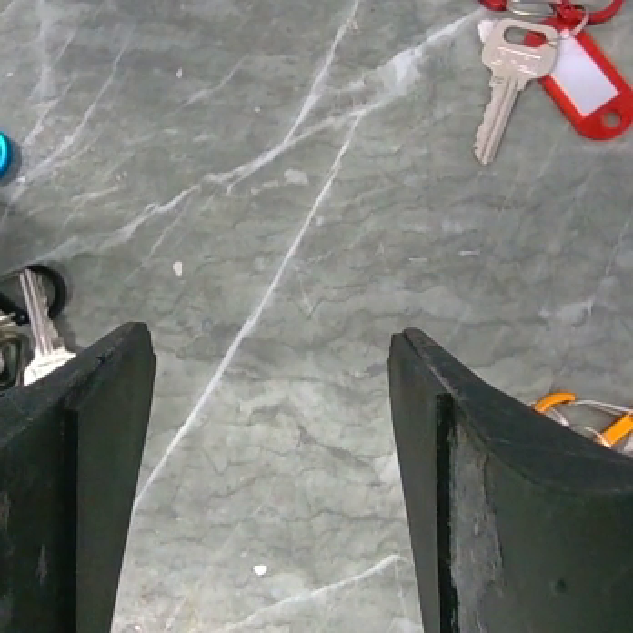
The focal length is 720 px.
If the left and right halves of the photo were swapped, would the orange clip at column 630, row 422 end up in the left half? Yes.
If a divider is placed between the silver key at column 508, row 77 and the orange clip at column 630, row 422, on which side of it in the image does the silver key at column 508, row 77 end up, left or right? Left.
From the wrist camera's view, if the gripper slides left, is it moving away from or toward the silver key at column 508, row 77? Away from.
